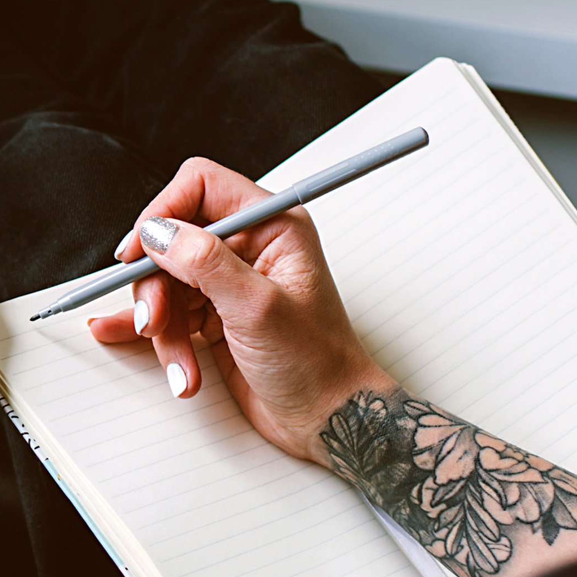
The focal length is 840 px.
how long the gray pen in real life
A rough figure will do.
My estimate is 6in.
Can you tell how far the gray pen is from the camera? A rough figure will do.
I'd say 11in.
